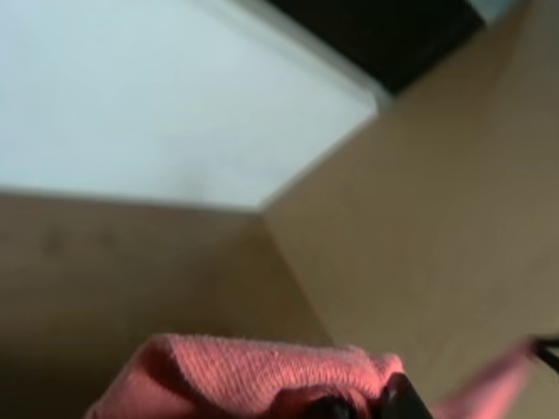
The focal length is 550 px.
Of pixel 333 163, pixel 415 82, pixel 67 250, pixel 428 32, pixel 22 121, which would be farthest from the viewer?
pixel 333 163

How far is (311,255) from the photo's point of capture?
1161 mm

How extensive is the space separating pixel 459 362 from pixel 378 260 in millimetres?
251

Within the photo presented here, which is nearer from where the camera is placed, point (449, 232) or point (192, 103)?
point (192, 103)

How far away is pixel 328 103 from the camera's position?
0.999 meters

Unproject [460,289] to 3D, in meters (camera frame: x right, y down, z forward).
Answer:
(0.343, 0.151, 0.991)

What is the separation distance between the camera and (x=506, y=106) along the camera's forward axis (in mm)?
957

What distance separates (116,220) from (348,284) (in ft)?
1.552

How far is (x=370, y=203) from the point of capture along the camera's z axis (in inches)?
43.21

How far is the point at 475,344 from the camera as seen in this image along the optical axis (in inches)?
38.35

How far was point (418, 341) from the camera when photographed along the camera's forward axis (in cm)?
103.4

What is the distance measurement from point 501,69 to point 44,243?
0.800 meters

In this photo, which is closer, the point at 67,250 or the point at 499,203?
the point at 67,250

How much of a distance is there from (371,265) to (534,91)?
0.458m

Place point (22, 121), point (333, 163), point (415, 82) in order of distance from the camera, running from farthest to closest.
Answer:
point (333, 163)
point (415, 82)
point (22, 121)

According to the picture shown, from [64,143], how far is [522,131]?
29.11 inches

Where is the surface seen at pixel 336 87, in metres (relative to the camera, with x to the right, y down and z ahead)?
(0.105, -0.217, 0.970)

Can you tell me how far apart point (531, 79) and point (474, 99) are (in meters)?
0.109

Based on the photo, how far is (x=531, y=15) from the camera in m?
0.939

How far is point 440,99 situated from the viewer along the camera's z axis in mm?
1027

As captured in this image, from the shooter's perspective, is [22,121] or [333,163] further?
[333,163]

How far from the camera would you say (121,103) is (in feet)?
2.396

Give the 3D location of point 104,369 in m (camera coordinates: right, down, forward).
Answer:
(-0.203, 0.191, 0.691)
